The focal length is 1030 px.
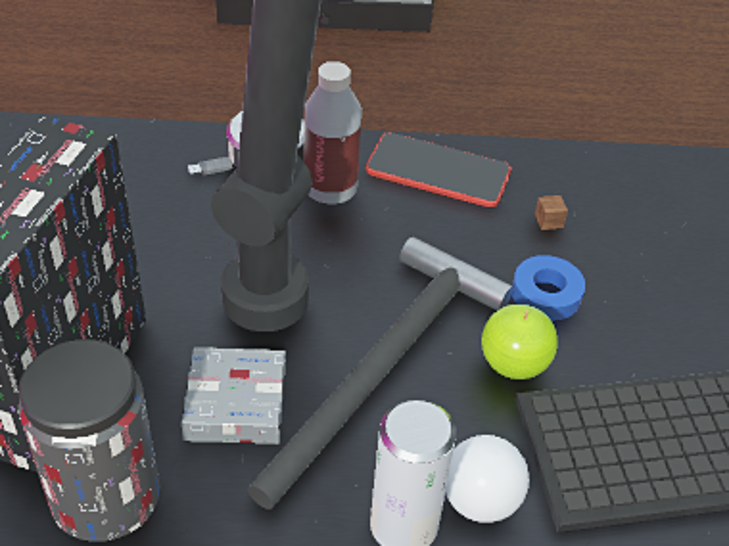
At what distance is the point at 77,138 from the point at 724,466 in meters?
0.575

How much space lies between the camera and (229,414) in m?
0.838

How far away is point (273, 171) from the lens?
0.812 meters

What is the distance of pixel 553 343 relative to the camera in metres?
0.881

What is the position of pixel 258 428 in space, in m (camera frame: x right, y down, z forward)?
(-0.086, 0.126, 0.835)

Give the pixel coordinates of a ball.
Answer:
[486,479]

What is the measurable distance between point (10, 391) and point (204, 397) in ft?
0.527

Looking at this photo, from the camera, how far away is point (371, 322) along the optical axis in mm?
948

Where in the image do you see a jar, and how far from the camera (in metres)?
(91,439), 0.691 metres

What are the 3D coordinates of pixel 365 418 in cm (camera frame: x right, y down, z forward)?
(0.1, 12.4, 87.3)

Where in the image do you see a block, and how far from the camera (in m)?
(551,211), 1.030 m

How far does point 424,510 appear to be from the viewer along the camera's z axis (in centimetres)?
73.9

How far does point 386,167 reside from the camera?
1.088 metres

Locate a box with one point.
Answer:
(235, 395)

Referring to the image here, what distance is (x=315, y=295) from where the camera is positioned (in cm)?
96.8

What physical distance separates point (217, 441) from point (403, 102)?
1.884m

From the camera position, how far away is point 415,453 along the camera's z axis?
69.2cm
